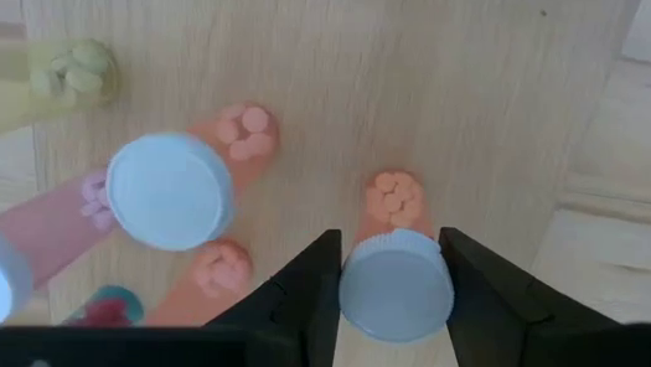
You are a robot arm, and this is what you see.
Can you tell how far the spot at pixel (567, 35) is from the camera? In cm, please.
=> It's 12.3 centimetres away.
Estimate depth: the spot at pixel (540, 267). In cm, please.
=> I'd estimate 19.8 centimetres.
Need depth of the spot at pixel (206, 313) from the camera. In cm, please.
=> Maybe 16.6 centimetres.
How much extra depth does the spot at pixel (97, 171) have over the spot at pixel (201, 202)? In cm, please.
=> The spot at pixel (97, 171) sits 7.0 centimetres further back.
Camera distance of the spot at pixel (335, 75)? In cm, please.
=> Somewhere near 14.0 centimetres.
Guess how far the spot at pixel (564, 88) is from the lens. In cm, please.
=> Approximately 12.9 centimetres.
